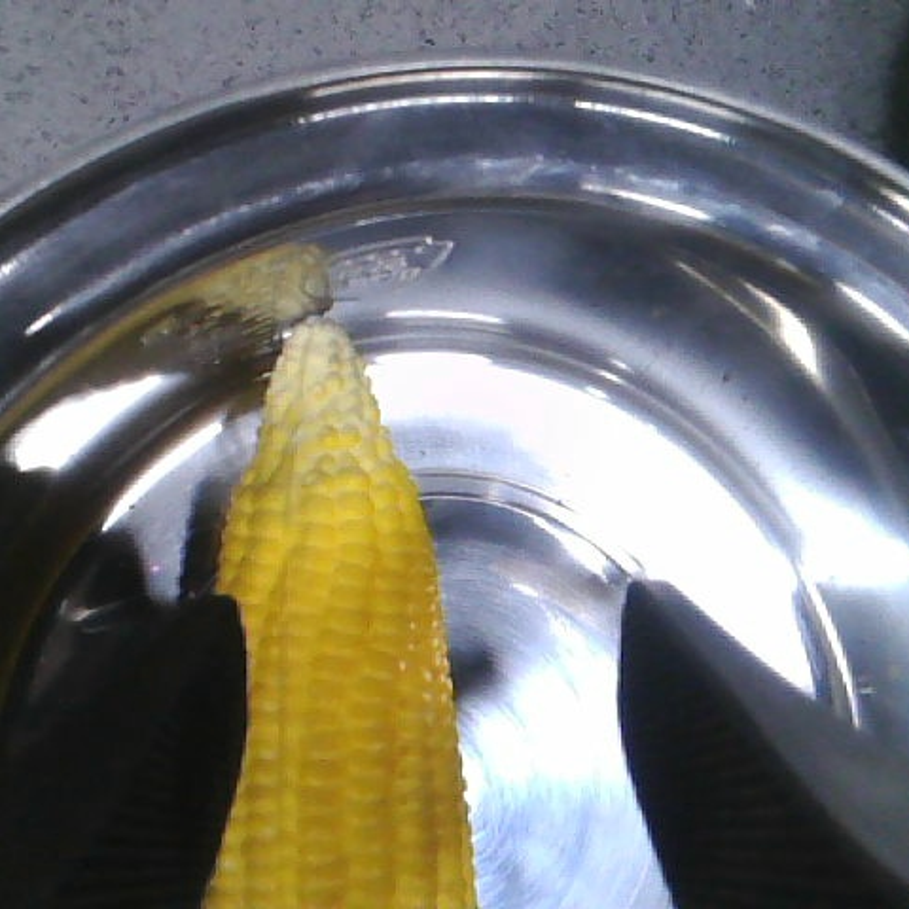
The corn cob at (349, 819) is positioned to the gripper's left.
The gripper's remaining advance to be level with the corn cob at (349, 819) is 0.5 in.
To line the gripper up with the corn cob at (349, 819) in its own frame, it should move 0.5 in to the left and 1.6 in down.
